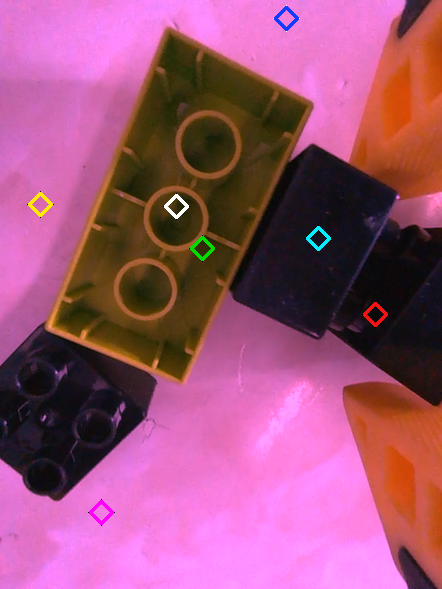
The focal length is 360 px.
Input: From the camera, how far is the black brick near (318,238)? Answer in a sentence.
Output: I'd say 6.7 cm.
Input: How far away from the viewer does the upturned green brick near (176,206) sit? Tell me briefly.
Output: Approximately 8.4 cm.
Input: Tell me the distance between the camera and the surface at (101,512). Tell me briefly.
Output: Around 10.7 cm.
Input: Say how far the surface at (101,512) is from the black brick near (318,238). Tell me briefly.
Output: Around 10.1 cm.
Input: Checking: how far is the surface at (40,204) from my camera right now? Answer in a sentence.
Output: It's about 9.2 cm away.
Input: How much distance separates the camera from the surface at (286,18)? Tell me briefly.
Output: Roughly 8.8 cm.
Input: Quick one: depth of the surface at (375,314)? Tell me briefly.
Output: Maybe 7.3 cm.
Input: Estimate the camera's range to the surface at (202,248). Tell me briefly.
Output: Looks like 9.0 cm.
